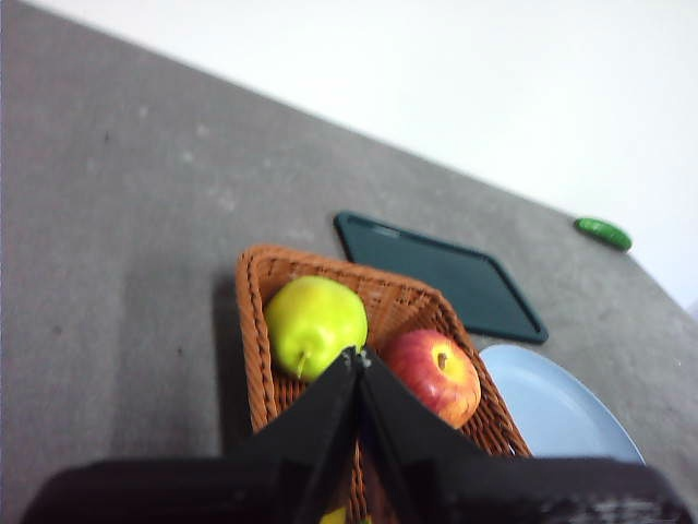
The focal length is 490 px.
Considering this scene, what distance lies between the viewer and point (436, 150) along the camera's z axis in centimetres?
92.7

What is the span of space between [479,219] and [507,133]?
228mm

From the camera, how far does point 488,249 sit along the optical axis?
74.0 cm

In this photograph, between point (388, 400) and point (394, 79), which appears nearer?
point (388, 400)

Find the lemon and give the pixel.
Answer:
[335, 515]

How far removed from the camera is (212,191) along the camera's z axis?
0.497m

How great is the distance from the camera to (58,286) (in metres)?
0.326

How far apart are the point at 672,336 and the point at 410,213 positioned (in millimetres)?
526

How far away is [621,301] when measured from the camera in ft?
2.809

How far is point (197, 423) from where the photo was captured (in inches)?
11.91

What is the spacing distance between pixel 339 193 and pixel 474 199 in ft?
1.132

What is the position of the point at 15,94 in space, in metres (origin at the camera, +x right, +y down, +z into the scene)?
(-0.315, -0.155, 0.457)

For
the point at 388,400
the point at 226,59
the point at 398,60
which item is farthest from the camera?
the point at 398,60

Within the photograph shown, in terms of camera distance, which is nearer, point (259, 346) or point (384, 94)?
point (259, 346)

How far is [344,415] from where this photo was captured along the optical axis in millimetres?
99

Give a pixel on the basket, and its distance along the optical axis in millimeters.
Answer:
(263, 329), 293 millimeters

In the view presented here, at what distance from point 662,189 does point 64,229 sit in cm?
117.8

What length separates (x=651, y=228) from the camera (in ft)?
3.900

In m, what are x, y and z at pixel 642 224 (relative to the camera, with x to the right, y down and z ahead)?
(0.672, -0.091, 1.173)
